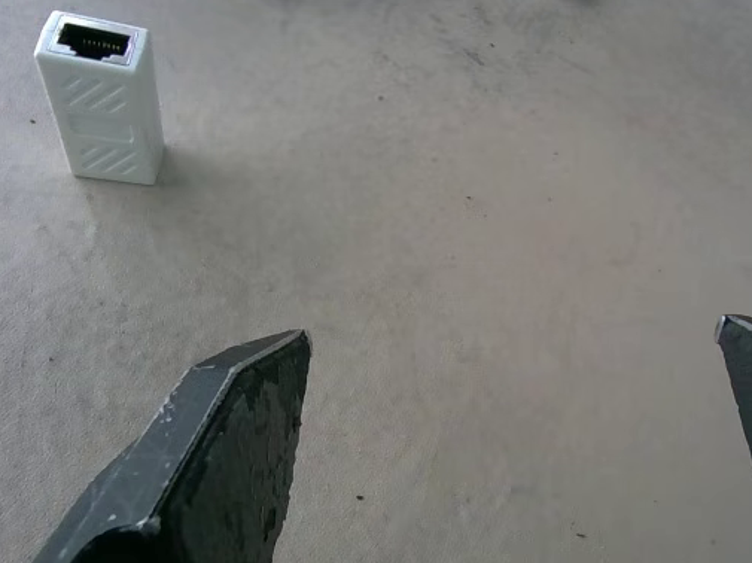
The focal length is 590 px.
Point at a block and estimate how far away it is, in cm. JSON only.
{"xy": [99, 96], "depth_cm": 13.9}
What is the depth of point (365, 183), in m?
0.183
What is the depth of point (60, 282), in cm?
14.0
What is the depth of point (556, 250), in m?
0.190
